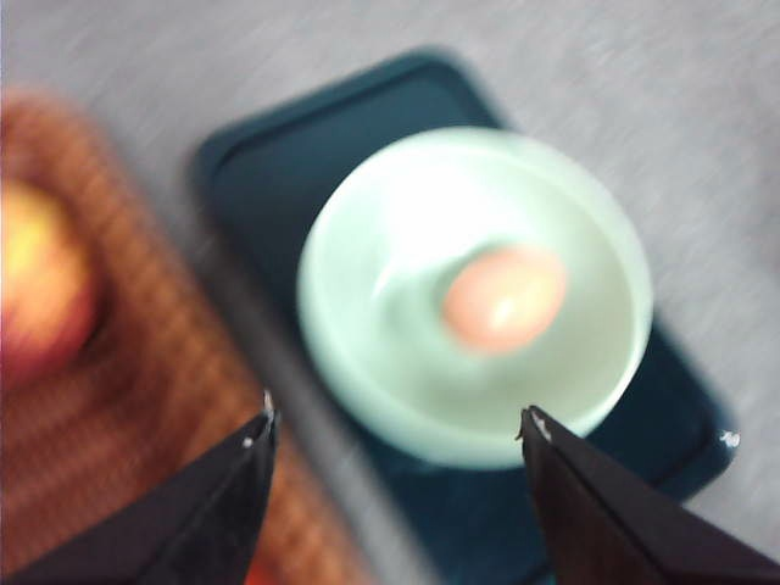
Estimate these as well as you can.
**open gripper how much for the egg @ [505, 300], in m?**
About 0.061 m, judging by the image.

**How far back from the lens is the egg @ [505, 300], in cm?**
Looks like 26.3 cm.

